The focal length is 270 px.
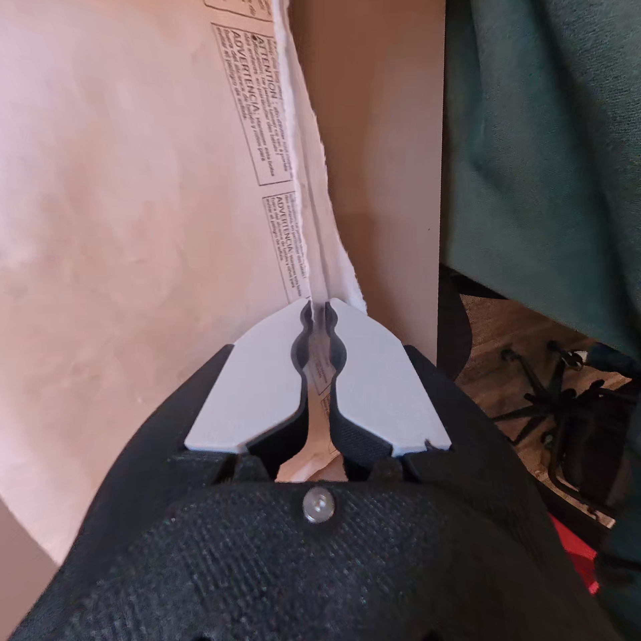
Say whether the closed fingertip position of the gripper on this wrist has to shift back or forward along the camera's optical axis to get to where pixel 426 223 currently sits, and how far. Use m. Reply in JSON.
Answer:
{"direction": "forward", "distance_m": 0.021}

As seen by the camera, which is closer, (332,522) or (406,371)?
(332,522)

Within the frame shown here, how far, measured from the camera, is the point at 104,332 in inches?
3.87

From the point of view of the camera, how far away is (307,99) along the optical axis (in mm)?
118

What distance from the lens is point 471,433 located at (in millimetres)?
67

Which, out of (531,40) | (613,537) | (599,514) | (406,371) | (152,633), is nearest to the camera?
(152,633)

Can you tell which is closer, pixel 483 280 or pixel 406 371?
pixel 406 371

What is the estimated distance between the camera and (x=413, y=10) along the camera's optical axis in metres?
0.129

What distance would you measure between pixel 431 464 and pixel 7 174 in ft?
0.459

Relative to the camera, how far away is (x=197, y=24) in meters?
0.100

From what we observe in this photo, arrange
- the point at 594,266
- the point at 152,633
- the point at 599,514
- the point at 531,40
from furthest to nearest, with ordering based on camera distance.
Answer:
the point at 599,514 > the point at 594,266 > the point at 531,40 > the point at 152,633

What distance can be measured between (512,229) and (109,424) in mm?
232

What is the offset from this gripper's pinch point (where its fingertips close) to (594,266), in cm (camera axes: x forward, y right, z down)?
(1.2, 15.9, -2.2)

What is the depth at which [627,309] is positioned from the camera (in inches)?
6.12

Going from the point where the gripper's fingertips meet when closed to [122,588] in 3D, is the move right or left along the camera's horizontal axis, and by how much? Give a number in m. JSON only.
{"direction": "left", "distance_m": 0.029}

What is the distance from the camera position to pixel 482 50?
12.9cm

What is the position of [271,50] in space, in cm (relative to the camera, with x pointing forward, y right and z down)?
(11.1, -2.0, -11.2)

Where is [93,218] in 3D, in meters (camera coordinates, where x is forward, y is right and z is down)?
(0.093, -0.079, -0.035)

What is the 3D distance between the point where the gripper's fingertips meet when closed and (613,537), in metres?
0.274

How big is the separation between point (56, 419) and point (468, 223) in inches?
9.05

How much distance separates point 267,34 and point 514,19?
10.9 cm

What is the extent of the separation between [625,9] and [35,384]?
242mm

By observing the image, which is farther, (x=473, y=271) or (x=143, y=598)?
(x=473, y=271)

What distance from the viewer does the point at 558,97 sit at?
0.125m

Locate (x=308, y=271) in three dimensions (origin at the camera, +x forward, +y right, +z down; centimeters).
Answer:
(13.6, -0.6, -2.5)

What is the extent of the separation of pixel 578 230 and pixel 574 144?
46mm

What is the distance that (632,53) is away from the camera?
0.098 metres
